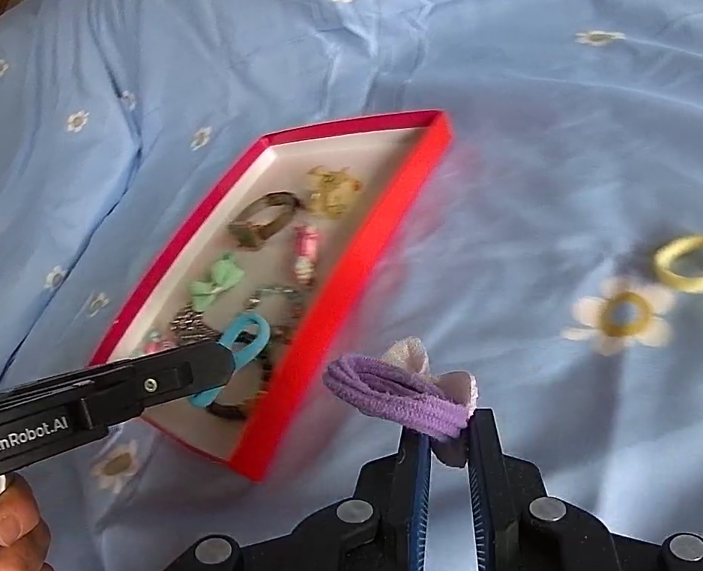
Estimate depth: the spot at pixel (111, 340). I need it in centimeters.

Roughly 34.7 centimeters.

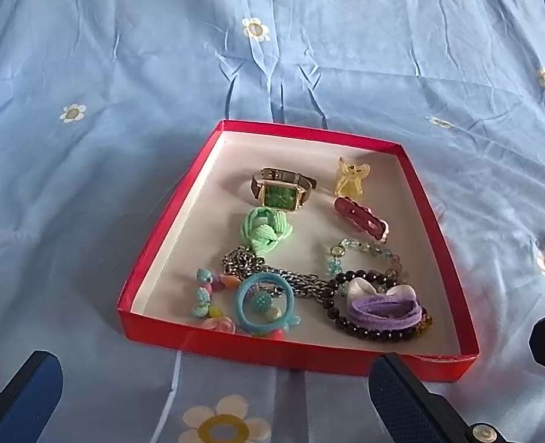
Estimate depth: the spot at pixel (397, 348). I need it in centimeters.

Roughly 20.7 centimeters.

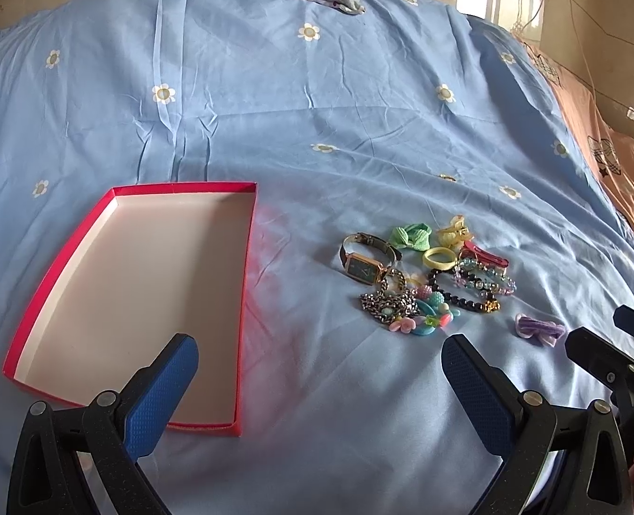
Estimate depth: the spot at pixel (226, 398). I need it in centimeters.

Roughly 17.2 centimeters.

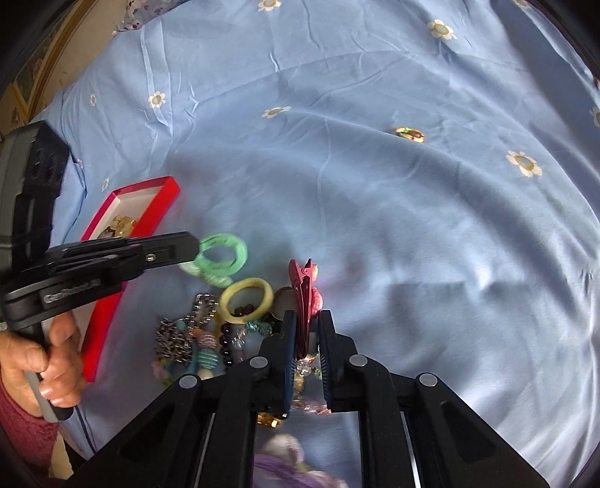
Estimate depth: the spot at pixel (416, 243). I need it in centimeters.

Roughly 13.1 centimeters.

